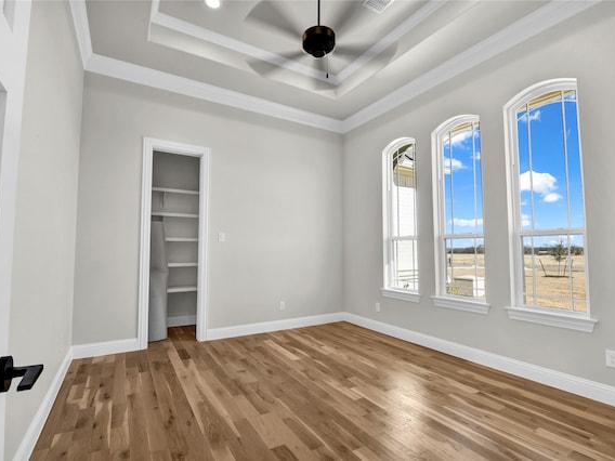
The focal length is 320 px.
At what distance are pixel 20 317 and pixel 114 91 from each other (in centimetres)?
285

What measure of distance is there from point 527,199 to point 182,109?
152 inches

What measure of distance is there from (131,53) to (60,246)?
85.8 inches

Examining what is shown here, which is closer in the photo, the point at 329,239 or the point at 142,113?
the point at 142,113

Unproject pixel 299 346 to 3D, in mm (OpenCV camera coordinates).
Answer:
(-97, 1341, 3719)

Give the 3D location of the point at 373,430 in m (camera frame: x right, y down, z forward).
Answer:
(0.41, 1.27, 2.06)

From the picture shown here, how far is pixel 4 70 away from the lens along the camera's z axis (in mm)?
602

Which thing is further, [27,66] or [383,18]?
[383,18]

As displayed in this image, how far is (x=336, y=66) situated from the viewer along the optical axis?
4011 mm

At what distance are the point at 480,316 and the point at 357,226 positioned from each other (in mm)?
2110

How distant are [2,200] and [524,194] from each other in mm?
3599

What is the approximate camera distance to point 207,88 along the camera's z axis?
4.01m

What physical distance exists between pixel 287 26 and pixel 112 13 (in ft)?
5.18

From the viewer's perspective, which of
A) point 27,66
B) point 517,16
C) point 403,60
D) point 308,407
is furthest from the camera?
point 403,60

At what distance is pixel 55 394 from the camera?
2.41 m

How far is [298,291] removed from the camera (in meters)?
4.67

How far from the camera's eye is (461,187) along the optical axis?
3625 millimetres

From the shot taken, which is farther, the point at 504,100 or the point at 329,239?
the point at 329,239

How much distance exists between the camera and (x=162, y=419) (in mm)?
2149

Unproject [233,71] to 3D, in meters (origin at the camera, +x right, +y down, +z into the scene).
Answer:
(-0.86, -1.83, 3.71)

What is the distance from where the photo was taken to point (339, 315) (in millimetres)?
5012

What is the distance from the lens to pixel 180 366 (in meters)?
3.09

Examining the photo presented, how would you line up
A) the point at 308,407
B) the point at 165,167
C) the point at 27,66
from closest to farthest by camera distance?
the point at 27,66
the point at 308,407
the point at 165,167
